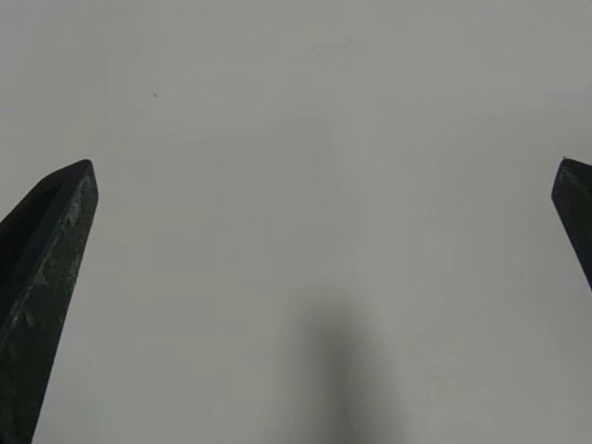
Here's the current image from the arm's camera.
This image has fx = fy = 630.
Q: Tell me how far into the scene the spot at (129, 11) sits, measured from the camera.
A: 383 millimeters
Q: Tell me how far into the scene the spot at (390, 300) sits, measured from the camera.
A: 251 millimeters
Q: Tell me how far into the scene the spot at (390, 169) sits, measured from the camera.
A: 295 millimeters
